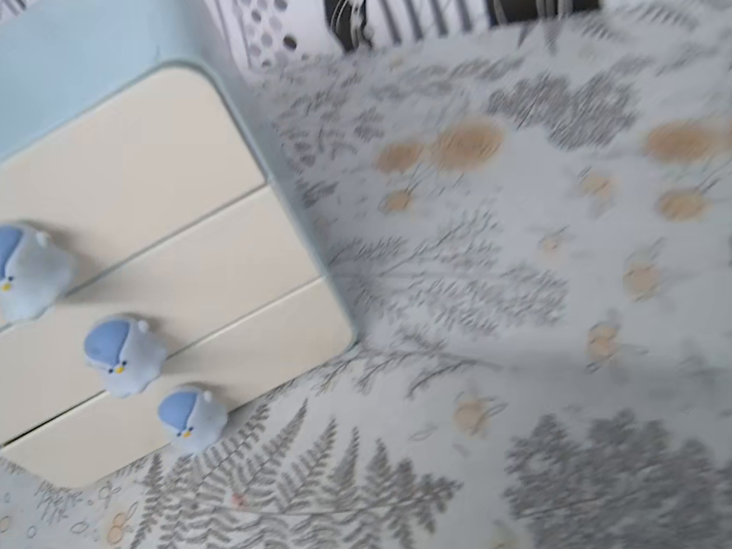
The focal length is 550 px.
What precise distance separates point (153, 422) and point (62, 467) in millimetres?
53

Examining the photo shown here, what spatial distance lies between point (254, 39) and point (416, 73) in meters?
0.159

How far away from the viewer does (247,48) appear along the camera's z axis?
481 millimetres

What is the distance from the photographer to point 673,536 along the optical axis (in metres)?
0.203

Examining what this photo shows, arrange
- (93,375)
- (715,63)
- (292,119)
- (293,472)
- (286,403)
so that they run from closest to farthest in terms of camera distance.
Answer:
(93,375) < (293,472) < (286,403) < (715,63) < (292,119)

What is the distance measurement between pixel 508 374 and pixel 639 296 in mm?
64

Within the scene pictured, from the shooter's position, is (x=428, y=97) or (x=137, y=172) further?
(x=428, y=97)

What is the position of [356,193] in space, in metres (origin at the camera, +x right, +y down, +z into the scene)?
(-0.008, -0.048, 0.349)

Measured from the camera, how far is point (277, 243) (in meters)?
0.213

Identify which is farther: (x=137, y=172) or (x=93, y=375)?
(x=93, y=375)

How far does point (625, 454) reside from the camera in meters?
0.222

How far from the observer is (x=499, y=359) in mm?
258

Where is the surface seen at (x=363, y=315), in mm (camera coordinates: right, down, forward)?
(-3, 20, 294)

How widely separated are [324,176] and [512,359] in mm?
175

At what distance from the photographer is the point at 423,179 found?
0.339 metres

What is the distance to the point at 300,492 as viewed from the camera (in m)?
0.247

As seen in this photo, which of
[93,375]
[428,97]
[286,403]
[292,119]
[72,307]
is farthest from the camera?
[292,119]

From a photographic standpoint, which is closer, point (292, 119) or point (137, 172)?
point (137, 172)

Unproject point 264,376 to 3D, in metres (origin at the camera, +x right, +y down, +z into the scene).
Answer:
(-0.051, 0.046, 0.268)

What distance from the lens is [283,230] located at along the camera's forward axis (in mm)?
210

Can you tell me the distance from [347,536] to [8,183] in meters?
0.179

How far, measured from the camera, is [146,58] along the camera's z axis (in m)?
0.160

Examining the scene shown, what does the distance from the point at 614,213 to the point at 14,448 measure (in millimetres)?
304
